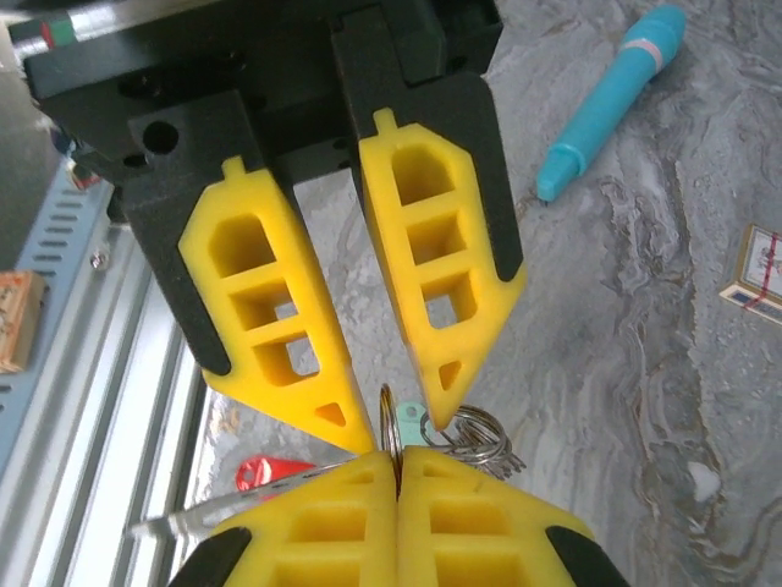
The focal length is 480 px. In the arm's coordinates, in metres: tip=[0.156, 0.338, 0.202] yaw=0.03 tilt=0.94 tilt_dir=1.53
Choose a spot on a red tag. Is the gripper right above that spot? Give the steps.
Red tag: at (262, 470)
Going straight down, the gripper lands at: (363, 523)
Error right in the picture ≈ -0.056 m
Error up in the picture ≈ 0.027 m
Picture right, in the arm's axes = (cos(yaw), sin(yaw)) = (cos(0.03), sin(0.03)) = (1.000, 0.030)
Picture up, in the arm's axes = (-sin(yaw), cos(yaw)) = (-0.030, 1.000)
Move = error right × picture right + error up × picture up = -0.056 × (1.000, 0.030) + 0.027 × (-0.030, 1.000) = (-0.057, 0.025) m
Target = tip + move = (0.156, 0.338) + (-0.057, 0.025) = (0.099, 0.363) m
Distance to move = √((-0.057)² + 0.025²) = 0.062 m
Lined up (within 0.02 m)? 0.062 ≥ 0.02, so no
